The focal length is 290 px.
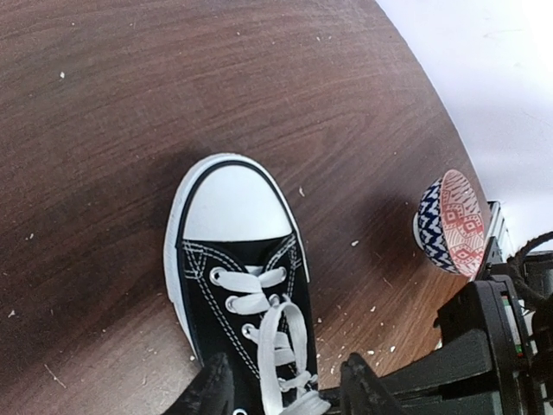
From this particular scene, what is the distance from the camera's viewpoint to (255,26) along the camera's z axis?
0.246 meters

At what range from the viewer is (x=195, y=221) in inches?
5.86

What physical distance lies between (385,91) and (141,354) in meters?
0.381

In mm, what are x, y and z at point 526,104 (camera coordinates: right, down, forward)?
(437, -202, 372)

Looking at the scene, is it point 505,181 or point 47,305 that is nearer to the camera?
point 47,305

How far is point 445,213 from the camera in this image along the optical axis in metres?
0.323

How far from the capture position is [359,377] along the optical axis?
7.4cm

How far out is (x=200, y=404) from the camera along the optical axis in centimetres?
6.2

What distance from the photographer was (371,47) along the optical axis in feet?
1.152

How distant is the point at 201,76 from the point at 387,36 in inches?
13.79

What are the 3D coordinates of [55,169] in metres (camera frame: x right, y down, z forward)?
(-0.141, -0.029, 0.140)

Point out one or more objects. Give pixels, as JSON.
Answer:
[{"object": "patterned red-and-blue bowl", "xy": [448, 220]}]

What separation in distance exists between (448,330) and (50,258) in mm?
226

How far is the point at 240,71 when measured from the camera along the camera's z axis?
0.226 m

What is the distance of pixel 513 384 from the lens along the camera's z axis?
0.078 meters

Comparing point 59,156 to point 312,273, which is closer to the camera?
point 59,156

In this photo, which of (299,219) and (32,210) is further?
(299,219)

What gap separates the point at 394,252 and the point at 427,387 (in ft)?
0.674
